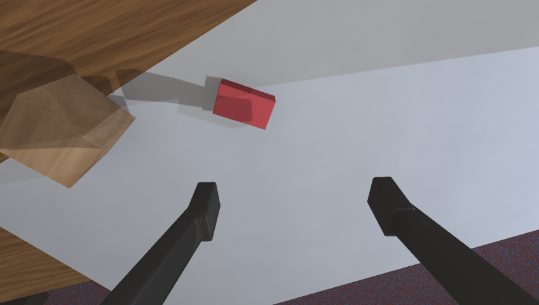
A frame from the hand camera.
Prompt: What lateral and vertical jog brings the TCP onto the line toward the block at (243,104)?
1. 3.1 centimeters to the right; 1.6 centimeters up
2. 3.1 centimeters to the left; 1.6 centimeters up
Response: 2

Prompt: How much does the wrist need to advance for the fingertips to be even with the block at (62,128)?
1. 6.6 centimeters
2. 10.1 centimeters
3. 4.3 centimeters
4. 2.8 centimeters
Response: 3

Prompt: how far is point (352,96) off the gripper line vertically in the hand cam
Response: 1.8 centimeters up

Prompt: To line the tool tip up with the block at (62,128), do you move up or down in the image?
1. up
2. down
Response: 1

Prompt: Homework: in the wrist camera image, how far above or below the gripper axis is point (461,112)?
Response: 0.3 centimeters up

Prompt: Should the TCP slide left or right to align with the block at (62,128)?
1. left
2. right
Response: 1

